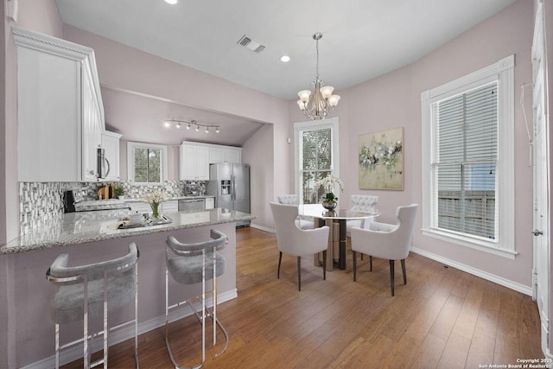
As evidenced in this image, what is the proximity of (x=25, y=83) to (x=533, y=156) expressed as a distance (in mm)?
4456

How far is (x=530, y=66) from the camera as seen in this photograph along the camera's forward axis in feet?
7.49

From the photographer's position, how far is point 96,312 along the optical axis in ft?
3.86

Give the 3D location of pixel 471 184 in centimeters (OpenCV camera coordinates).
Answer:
(274, 0, 294)

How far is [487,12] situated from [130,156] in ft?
21.7

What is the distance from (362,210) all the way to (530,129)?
2.22 m

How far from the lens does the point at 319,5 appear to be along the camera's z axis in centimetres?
236

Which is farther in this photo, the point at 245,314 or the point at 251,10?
the point at 251,10

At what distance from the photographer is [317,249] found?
2637 mm

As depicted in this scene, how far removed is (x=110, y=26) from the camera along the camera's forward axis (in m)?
2.71

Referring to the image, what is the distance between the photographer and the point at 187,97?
3705 mm

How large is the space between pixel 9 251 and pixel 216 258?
114 cm

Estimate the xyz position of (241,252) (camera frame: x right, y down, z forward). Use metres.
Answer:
(-0.63, 1.23, 3.76)

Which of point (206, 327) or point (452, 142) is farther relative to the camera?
point (452, 142)

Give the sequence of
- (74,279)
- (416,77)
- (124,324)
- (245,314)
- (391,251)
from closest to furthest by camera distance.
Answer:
1. (74,279)
2. (124,324)
3. (245,314)
4. (391,251)
5. (416,77)

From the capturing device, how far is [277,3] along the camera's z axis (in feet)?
7.70

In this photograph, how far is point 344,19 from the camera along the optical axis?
258 cm

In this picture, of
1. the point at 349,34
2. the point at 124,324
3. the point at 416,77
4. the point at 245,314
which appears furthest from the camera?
the point at 416,77

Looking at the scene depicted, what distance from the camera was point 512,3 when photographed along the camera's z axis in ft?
7.79

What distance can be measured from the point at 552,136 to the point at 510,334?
1613 millimetres

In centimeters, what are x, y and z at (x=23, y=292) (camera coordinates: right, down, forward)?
(-165, 70, 137)

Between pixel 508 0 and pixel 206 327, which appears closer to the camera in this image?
pixel 206 327

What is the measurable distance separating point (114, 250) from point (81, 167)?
2.25 feet
